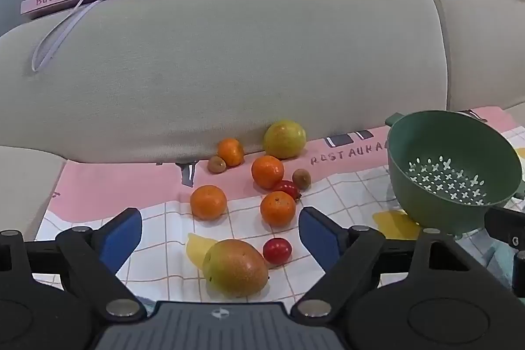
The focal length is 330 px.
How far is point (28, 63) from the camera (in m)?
0.515
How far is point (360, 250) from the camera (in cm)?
8.1
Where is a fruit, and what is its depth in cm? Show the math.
Location: (268, 171)
Endpoints: (255, 183), (278, 160)
Size in the image = sqrt((278 - 255)**2 + (183 - 160)**2) = 33 px
Physical size ~ 4.5 cm
Depth = focal length * physical size / size in the image = 330 * 4.5 / 33 = 45.0 cm
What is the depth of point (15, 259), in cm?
7.0
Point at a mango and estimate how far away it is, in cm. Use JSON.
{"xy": [236, 266], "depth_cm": 30.4}
